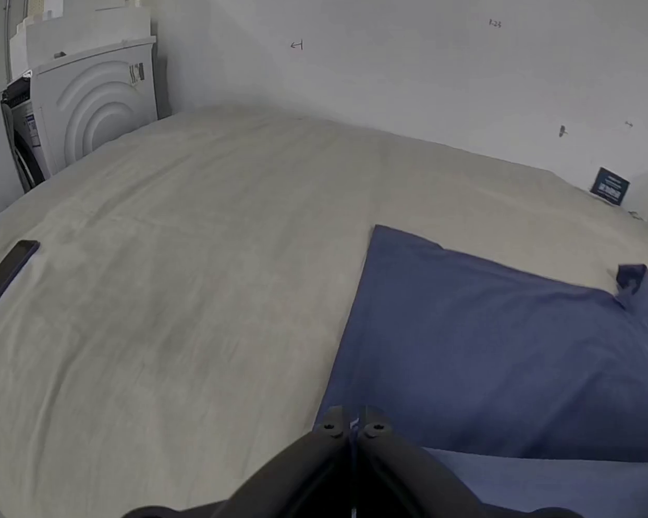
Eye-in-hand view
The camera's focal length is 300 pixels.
Give the depth of the surface at 142,487 relative to the camera.
[A] 15.8 cm [B] 7.6 cm
=> [A]
Give me the range from the camera to the surface at 174,56.
[A] 100.2 cm [B] 157.6 cm
=> [A]
how far away is the surface at 520,440 from the camera in this shot
[A] 19.5 cm [B] 4.5 cm [C] 9.3 cm [D] 2.1 cm
=> [A]
How far away does the surface at 363,230 sit from the point where this was shot?
[A] 19.7 cm [B] 89.7 cm [C] 191.5 cm [D] 42.0 cm
=> [D]
Quick sanity check: the surface at 474,449 more than 37 cm out from the camera?
[A] No [B] Yes
=> [A]
Judging from the image, how far is the surface at 474,449 from the surface at 363,230?
[A] 57.3 cm [B] 17.0 cm [C] 9.3 cm [D] 31.2 cm
=> [D]
